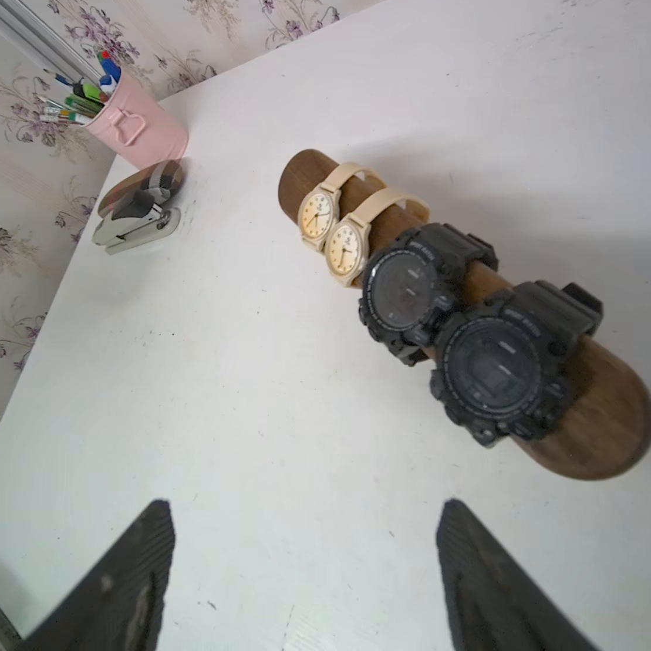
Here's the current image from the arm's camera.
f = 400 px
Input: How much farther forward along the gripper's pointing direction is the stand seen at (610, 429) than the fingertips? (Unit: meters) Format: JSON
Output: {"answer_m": 0.047}
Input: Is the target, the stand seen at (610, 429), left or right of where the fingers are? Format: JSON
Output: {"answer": "right"}
